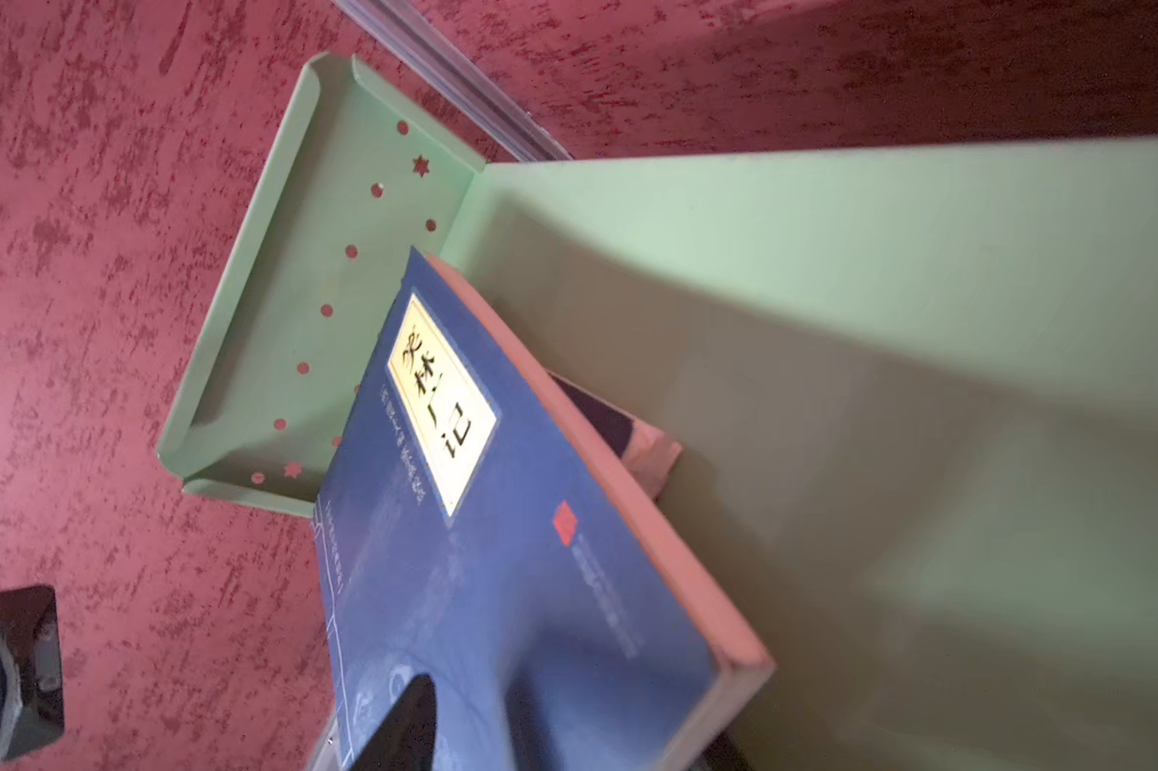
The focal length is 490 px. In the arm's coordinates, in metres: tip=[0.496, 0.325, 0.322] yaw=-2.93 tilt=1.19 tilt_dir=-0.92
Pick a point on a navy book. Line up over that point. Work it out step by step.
Navy book: pixel (510, 573)
Spot straight below the gripper: (532, 707)
Error right in the picture ≈ -0.001 m
Error up in the picture ≈ 0.023 m
Picture right, in the arm's axes = (cos(yaw), sin(yaw)) = (cos(-2.93), sin(-2.93)) = (-0.978, -0.210)
Picture up, in the arm's axes = (-sin(yaw), cos(yaw)) = (0.210, -0.978)
Move = error right * picture right + error up * picture up = -0.001 * (-0.978, -0.210) + 0.023 * (0.210, -0.978) = (0.006, -0.022) m
Target = tip + move = (0.496, 0.325) + (0.006, -0.022) = (0.502, 0.303) m
Length of the move = sqrt(0.006^2 + (-0.022)^2) = 0.023 m
Lined up already (within 0.02 m)? 0.023 >= 0.02, so no
